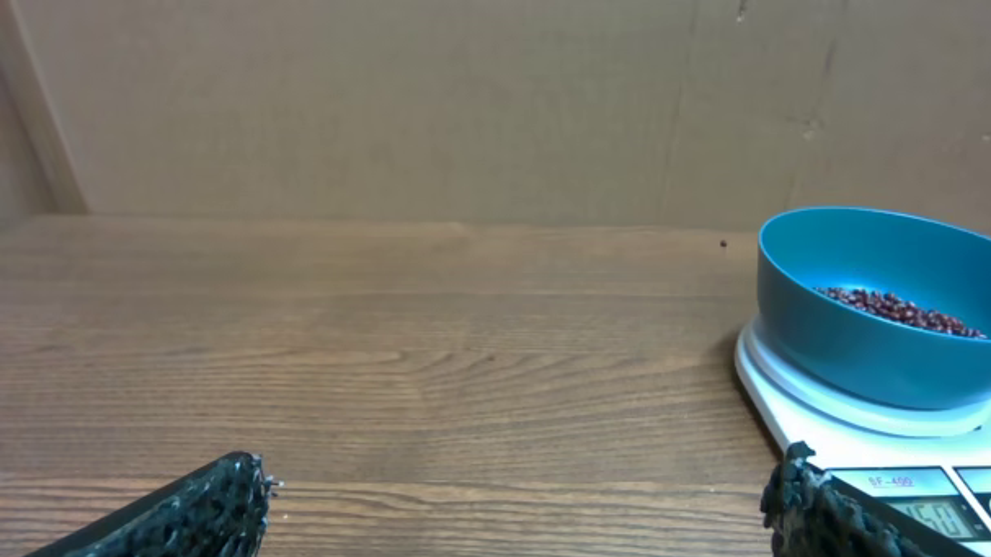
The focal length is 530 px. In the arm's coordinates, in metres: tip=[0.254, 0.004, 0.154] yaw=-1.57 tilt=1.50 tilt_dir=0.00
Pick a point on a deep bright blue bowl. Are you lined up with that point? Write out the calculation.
Deep bright blue bowl: at (908, 255)
Spot straight below the gripper: below the picture
Offset right in the picture ~ 0.283 m
Offset up in the picture ~ 0.283 m
Picture right, in the arm's axes = (cos(yaw), sin(yaw)) = (cos(-1.57), sin(-1.57)) = (0.001, -1.000)
Picture up, in the arm's axes = (-sin(yaw), cos(yaw)) = (1.000, 0.001)
Move = offset right * picture right + offset up * picture up = 0.283 * (0.001, -1.000) + 0.283 * (1.000, 0.001) = (0.283, -0.283) m
Goal = tip + move = (0.254, 0.004) + (0.283, -0.283) = (0.537, -0.279) m
Length of the move = sqrt(0.283**2 + (-0.283)**2) = 0.400 m
Lined up (within 0.02 m)? 0.400 >= 0.02, so no
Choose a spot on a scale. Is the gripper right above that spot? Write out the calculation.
Scale: at (949, 464)
Spot straight below the gripper: below the picture
Offset right in the picture ~ 0.240 m
Offset up in the picture ~ 0.140 m
Picture right, in the arm's axes = (cos(yaw), sin(yaw)) = (cos(-1.57), sin(-1.57)) = (0.001, -1.000)
Picture up, in the arm's axes = (-sin(yaw), cos(yaw)) = (1.000, 0.001)
Move = offset right * picture right + offset up * picture up = 0.240 * (0.001, -1.000) + 0.140 * (1.000, 0.001) = (0.140, -0.240) m
Goal = tip + move = (0.254, 0.004) + (0.140, -0.240) = (0.394, -0.236) m
Length of the move = sqrt(0.140**2 + (-0.240)**2) = 0.278 m
Lined up (within 0.02 m)? 0.278 >= 0.02, so no
